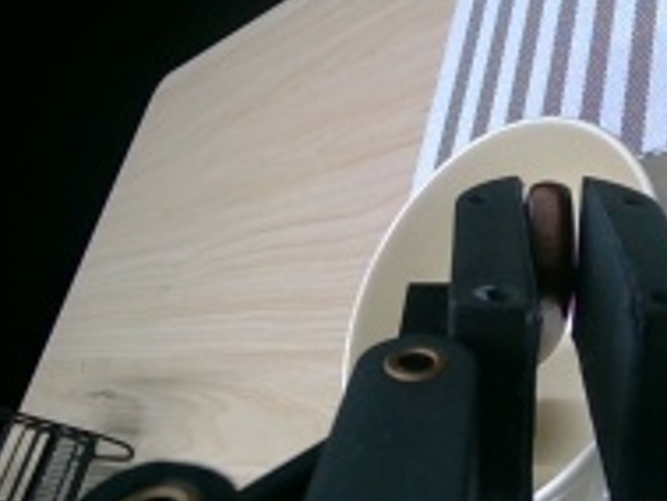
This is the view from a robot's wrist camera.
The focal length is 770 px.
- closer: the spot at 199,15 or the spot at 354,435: spot at 354,435
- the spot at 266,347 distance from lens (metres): 0.45
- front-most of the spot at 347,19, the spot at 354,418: spot at 354,418
